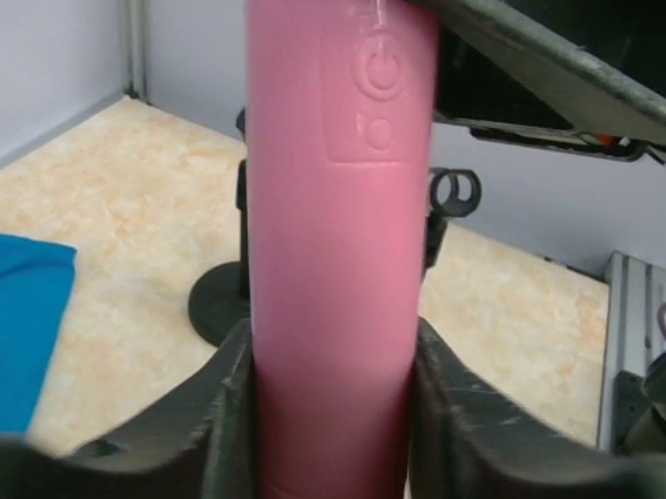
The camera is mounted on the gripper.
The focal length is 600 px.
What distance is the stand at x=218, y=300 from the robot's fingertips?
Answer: 44.2 cm
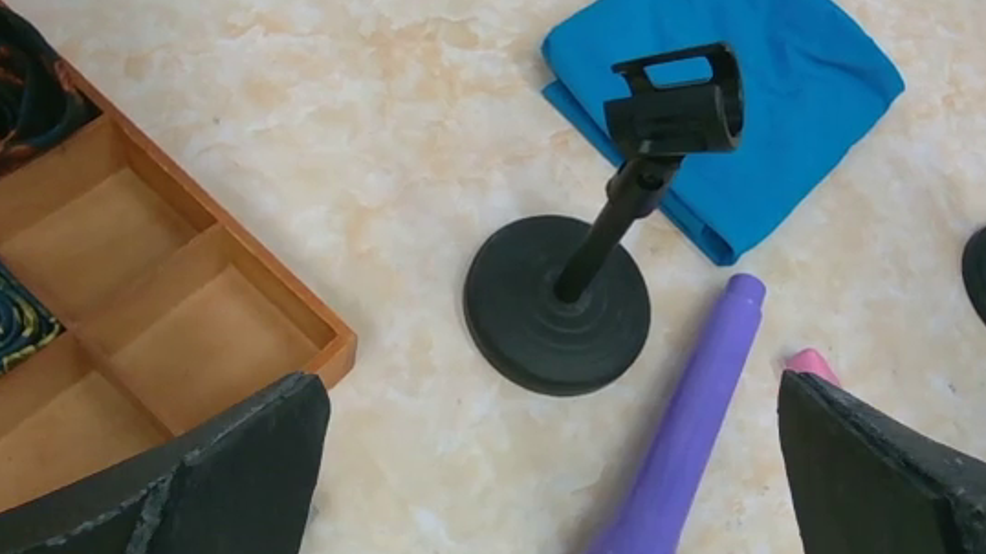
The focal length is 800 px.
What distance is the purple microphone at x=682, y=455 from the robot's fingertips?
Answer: 29.0 cm
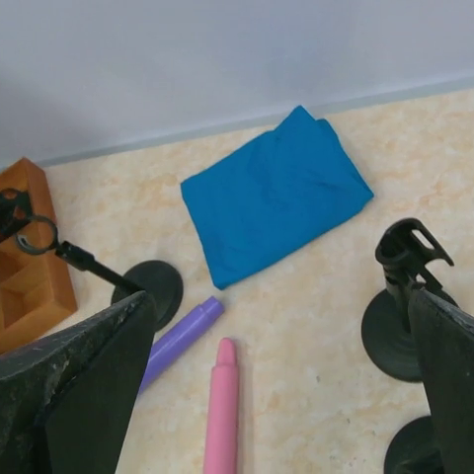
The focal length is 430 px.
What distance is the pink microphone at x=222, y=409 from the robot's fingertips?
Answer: 37.7 cm
